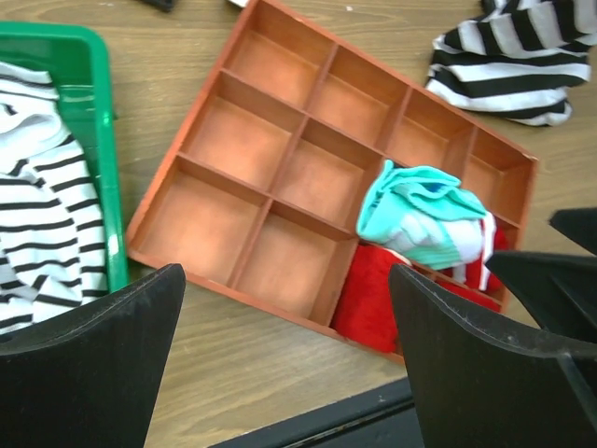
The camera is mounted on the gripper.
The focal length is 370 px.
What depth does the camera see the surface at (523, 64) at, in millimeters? 420 millimeters.
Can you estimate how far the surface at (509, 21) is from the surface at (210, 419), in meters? 0.459 meters.
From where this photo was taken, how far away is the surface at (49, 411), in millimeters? 72 millimeters.
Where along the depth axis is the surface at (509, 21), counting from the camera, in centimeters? 34.8 centimeters.
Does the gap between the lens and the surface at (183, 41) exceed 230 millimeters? Yes.
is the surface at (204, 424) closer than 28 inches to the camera Yes.
